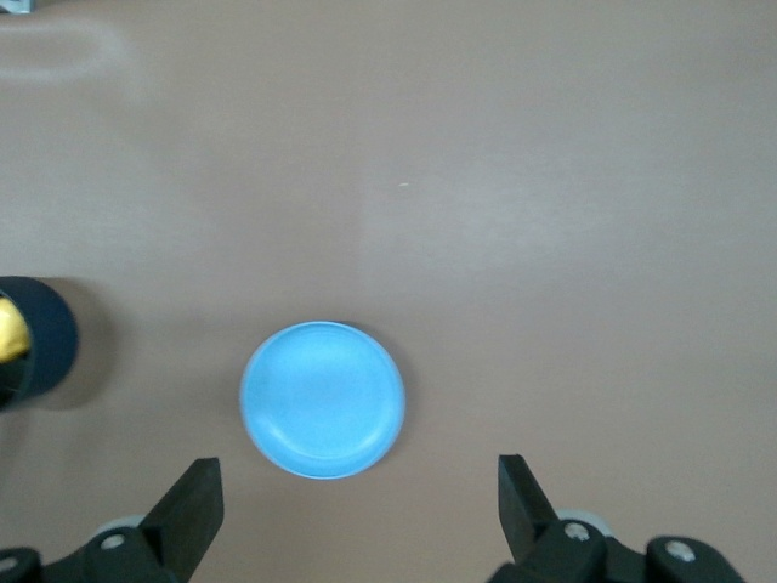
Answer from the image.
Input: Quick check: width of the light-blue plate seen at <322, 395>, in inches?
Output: 7.8
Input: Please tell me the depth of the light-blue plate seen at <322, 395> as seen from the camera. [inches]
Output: 23.2
